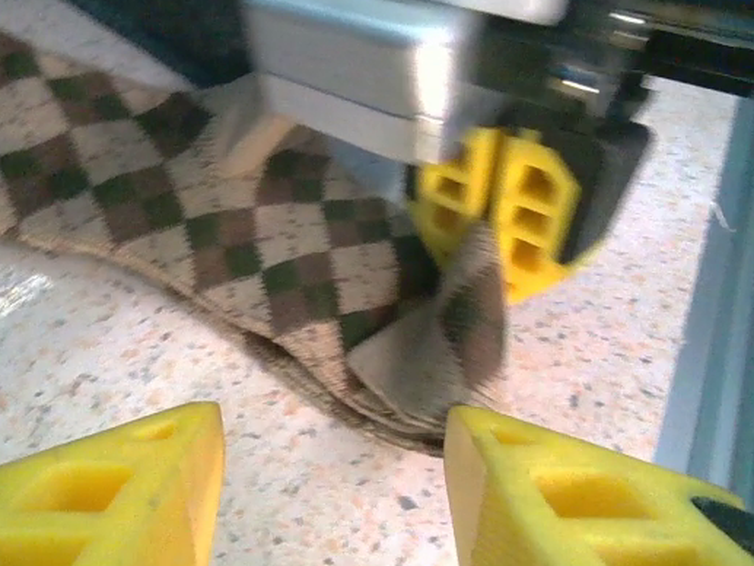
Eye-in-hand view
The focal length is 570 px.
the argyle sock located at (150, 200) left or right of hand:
left
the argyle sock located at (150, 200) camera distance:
178 mm
